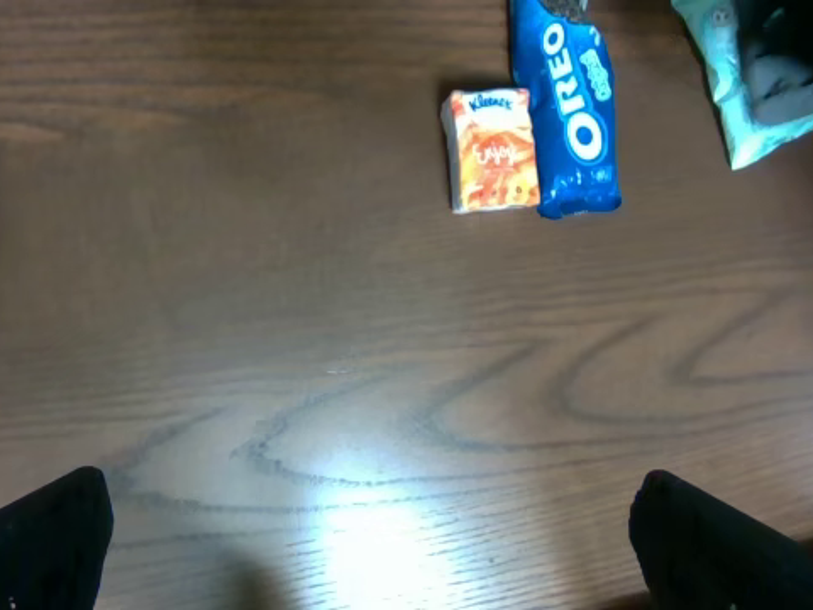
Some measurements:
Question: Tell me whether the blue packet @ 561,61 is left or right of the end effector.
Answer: Right.

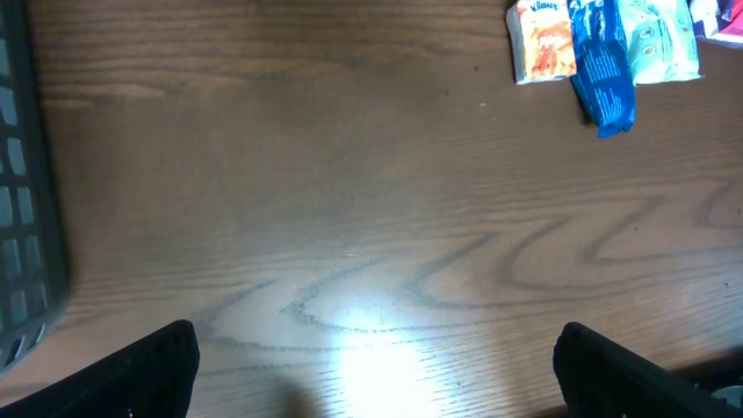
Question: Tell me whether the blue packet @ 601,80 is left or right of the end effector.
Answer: Right.

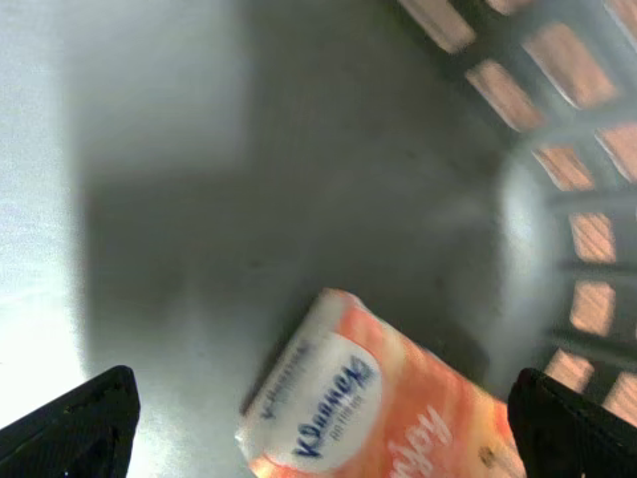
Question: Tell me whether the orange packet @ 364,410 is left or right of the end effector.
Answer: Right.

